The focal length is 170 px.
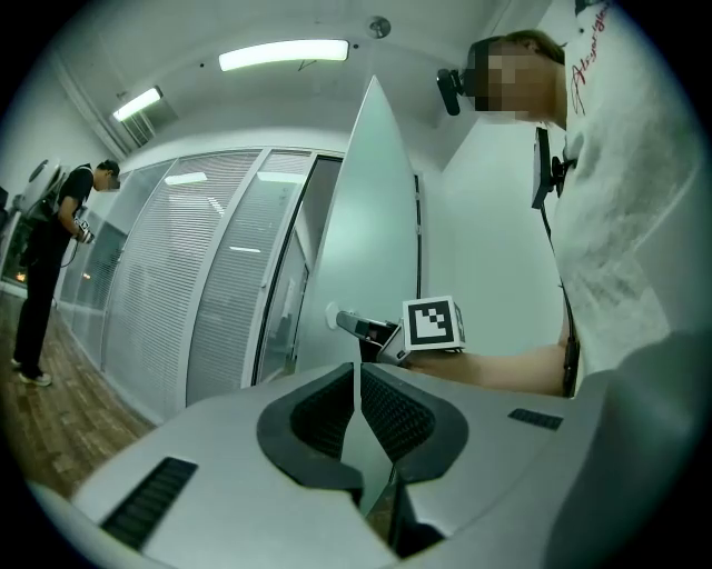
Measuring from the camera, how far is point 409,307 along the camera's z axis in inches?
8.37

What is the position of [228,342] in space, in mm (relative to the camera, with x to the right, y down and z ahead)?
(-684, 329, 752)

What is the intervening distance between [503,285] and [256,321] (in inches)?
48.34

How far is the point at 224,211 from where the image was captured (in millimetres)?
950

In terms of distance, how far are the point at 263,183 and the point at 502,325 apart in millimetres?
1674

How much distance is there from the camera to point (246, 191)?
101.2 cm

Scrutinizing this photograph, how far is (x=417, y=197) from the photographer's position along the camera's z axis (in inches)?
45.52

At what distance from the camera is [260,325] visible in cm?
79.8

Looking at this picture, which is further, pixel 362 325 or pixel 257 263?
pixel 257 263

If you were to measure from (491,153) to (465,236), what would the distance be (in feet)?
1.843

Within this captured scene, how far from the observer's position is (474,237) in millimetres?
869

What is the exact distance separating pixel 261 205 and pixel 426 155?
155.0 cm

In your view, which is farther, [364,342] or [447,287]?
[447,287]

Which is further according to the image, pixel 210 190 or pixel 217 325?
pixel 210 190

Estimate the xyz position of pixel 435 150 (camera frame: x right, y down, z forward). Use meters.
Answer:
(0.836, -1.382, 1.403)

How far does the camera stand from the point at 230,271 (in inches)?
33.69

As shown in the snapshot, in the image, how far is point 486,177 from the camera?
2.515 feet
